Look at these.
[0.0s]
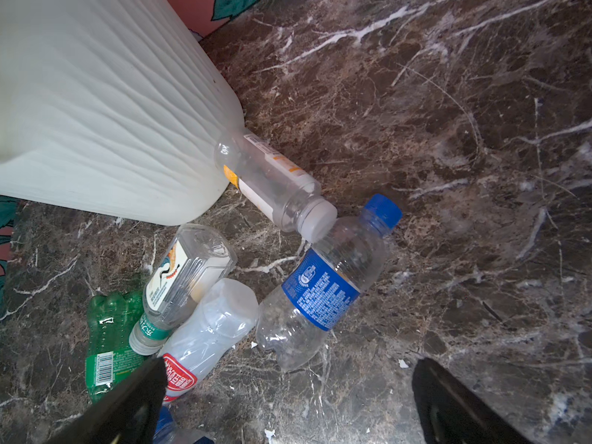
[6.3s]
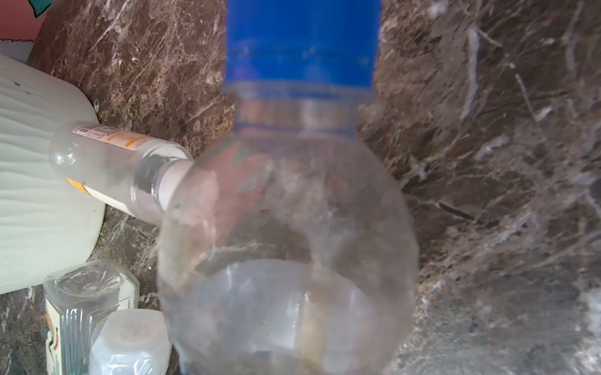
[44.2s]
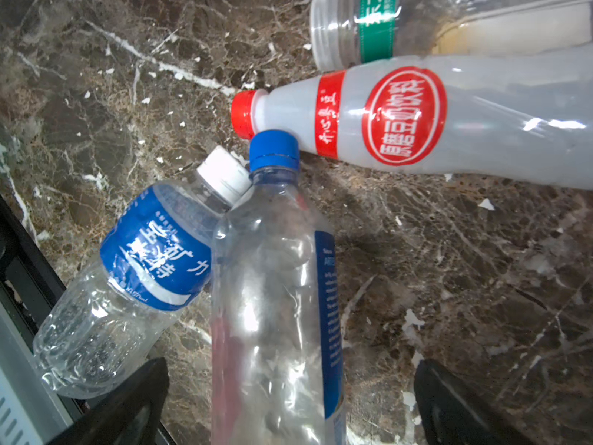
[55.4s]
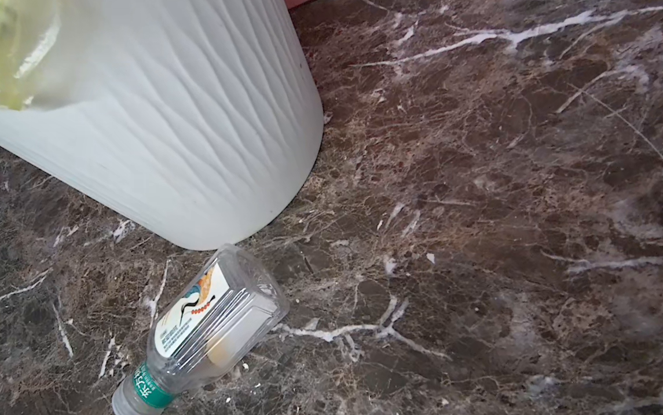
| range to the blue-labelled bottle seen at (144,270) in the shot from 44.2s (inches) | 5.1 |
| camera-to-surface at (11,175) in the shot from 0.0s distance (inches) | 6.9 |
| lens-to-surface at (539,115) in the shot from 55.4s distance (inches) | 12.7 |
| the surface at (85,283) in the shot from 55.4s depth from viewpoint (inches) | 16.5 |
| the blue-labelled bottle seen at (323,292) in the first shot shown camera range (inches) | 7.7 |
